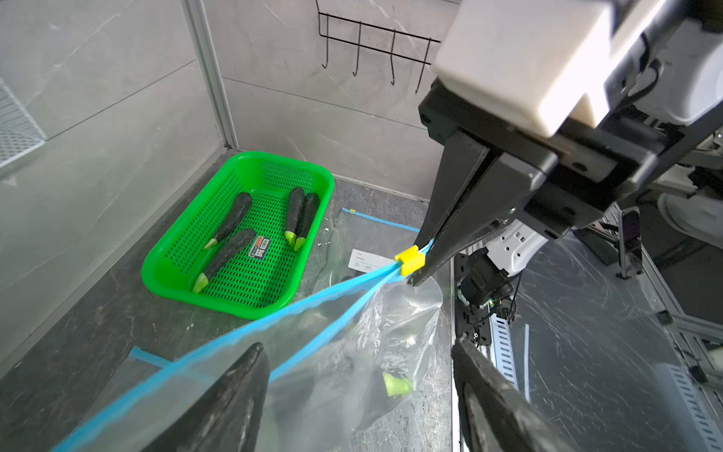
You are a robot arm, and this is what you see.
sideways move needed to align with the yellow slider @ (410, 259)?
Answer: 0.026 metres right.
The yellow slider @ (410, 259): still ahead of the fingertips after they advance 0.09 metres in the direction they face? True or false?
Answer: False.
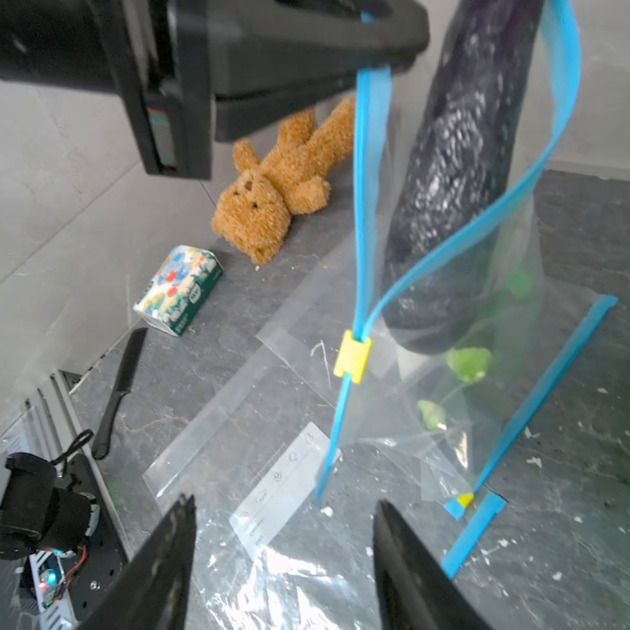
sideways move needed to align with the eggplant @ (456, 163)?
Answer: 0.054 metres right.
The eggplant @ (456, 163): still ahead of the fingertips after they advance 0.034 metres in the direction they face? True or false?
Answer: True.
